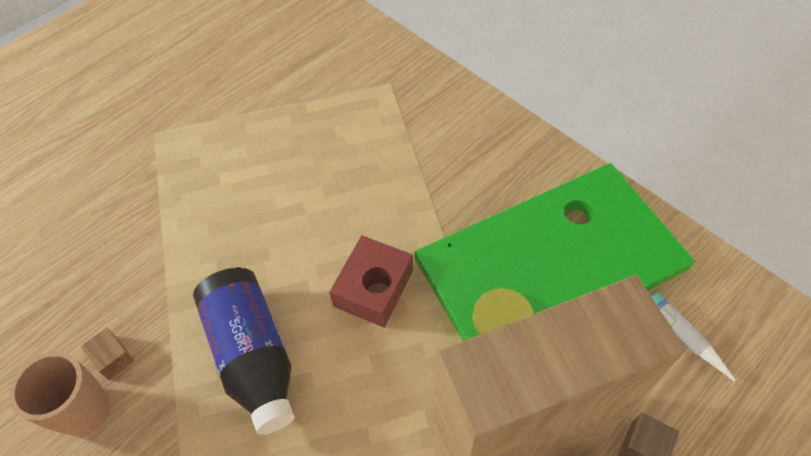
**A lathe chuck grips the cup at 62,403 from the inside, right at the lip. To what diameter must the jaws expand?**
0.044 m

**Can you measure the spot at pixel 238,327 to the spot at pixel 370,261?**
0.125 m

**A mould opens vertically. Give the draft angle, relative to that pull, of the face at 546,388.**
90 deg

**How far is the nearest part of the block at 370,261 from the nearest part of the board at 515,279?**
0.006 m

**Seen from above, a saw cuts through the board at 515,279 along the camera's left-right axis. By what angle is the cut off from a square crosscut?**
65 deg

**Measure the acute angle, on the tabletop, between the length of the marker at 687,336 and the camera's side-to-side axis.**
55 deg

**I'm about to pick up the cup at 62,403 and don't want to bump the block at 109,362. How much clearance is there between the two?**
0.006 m

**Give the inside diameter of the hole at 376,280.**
0.025 m

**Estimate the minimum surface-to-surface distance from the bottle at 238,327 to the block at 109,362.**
0.066 m

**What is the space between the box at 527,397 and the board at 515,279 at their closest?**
0.037 m

